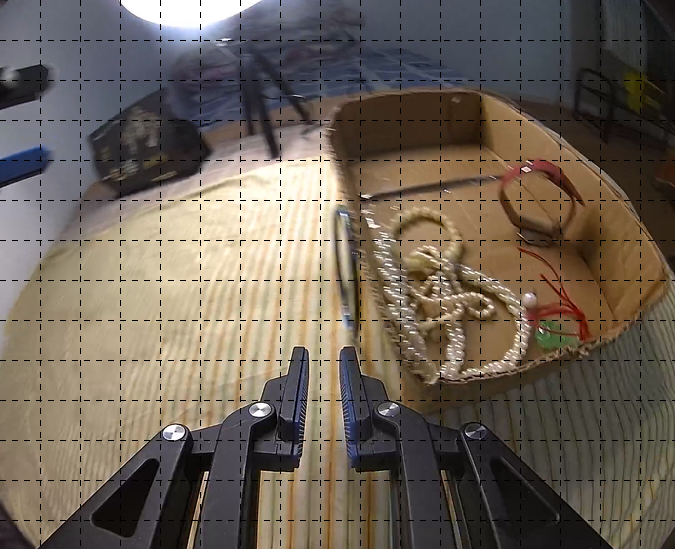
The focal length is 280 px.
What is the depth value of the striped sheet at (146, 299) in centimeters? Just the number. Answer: 21.0
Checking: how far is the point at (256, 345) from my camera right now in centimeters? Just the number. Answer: 16.4
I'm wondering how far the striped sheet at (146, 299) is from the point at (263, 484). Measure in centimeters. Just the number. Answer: 18.7
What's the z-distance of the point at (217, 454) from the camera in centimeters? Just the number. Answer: 5.5
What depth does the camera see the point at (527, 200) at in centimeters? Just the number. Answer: 19.7
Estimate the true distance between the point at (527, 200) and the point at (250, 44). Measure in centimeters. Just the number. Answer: 37.2
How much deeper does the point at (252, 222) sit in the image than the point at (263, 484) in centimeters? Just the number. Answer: 13.6
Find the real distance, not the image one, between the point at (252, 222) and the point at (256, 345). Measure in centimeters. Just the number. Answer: 12.6
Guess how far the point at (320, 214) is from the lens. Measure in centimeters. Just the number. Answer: 23.2
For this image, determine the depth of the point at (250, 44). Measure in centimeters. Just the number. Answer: 27.1
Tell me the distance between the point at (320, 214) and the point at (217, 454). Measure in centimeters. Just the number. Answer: 20.1
